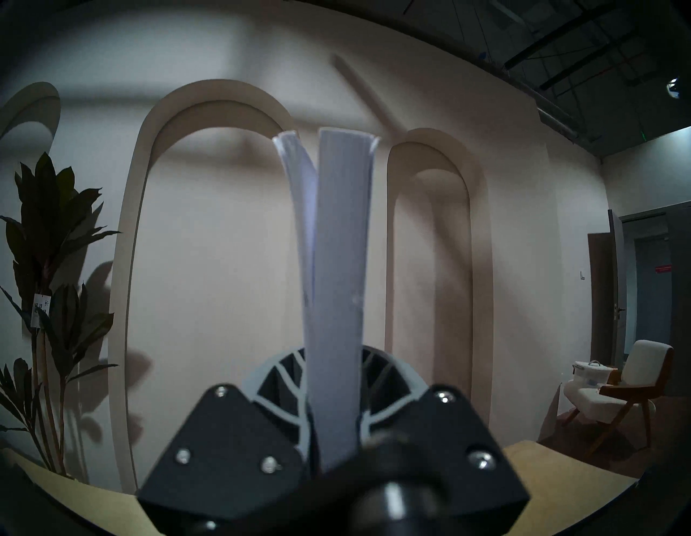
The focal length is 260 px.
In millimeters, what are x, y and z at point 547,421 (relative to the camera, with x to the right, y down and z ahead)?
(1648, 1232, 1734)

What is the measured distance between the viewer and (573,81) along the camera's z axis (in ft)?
9.105

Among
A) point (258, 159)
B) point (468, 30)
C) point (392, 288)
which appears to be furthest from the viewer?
point (468, 30)

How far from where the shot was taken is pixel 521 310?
5.583 ft

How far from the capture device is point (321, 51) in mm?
1428

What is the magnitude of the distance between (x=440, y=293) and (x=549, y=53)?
13.143 ft

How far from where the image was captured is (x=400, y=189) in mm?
1709

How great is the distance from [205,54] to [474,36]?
2478 mm

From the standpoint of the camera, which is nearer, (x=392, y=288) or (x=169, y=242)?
(x=169, y=242)

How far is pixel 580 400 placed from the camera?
1511 millimetres

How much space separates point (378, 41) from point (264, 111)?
948mm

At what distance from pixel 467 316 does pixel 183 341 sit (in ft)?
5.757

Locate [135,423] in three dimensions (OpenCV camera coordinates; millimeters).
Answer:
(-1030, 793, 1108)

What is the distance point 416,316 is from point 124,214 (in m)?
1.673

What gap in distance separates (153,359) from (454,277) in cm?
185.2

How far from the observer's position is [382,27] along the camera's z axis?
160.4 centimetres

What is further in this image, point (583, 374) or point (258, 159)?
point (583, 374)

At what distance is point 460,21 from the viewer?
201.9cm

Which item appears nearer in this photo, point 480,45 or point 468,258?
point 468,258

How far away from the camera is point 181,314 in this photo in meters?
1.245

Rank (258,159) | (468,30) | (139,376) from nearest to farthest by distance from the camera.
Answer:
(139,376)
(258,159)
(468,30)

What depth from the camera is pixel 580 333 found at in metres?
2.239

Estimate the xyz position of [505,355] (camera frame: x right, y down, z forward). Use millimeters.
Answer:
(1095, 587, 1616)
